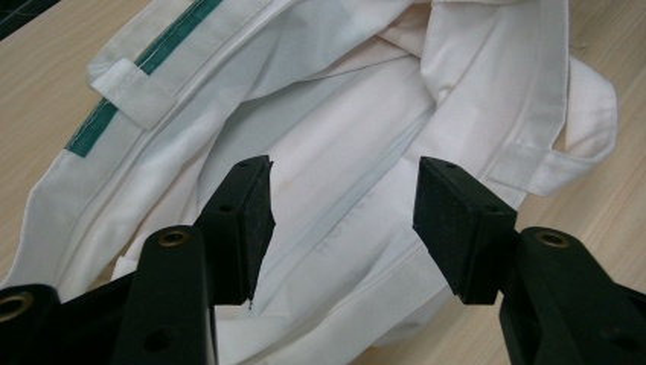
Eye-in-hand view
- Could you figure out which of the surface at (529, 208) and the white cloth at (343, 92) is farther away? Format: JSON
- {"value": "white cloth at (343, 92)"}
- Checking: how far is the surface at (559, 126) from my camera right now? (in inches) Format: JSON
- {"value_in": 6.5}
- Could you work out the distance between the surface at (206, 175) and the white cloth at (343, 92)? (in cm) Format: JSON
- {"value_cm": 12.5}
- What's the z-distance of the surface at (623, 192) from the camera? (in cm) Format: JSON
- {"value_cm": 21.0}
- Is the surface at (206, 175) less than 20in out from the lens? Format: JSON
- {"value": true}
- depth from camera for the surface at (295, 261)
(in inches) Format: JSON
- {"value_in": 7.8}
